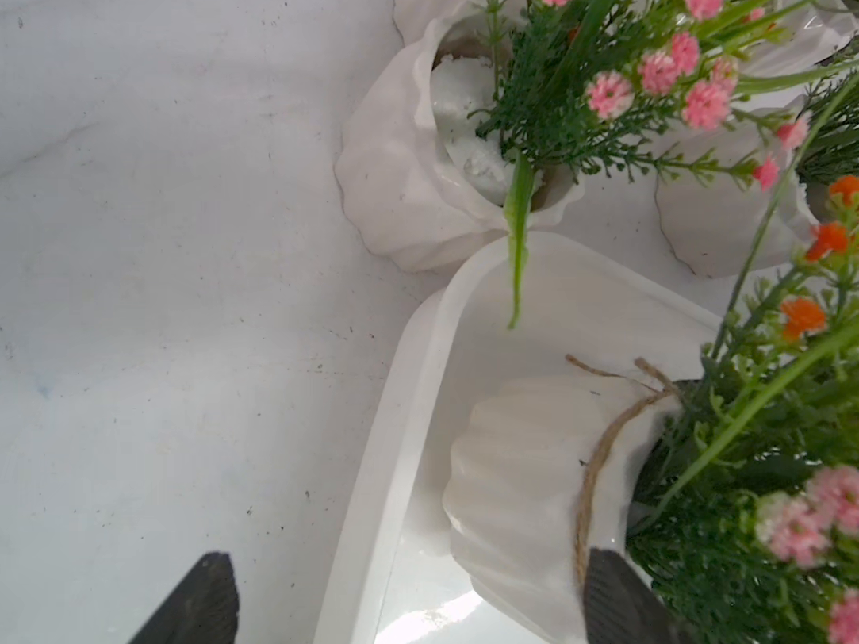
<question>Distance of the potted gypsophila @ (852,569) from the gripper fingertips? Reply in plain English.</question>
<answer>About 10.0 cm straight-line.</answer>
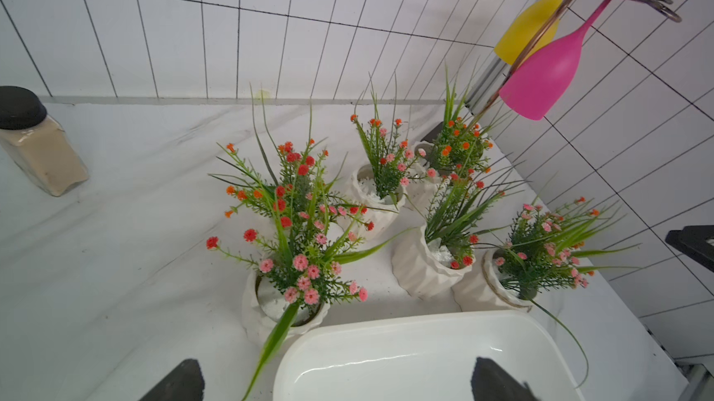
<question>Distance of the pot @ (426,279) from the gripper fingertips? Reply in plain English.</question>
<answer>About 30.2 cm straight-line.</answer>
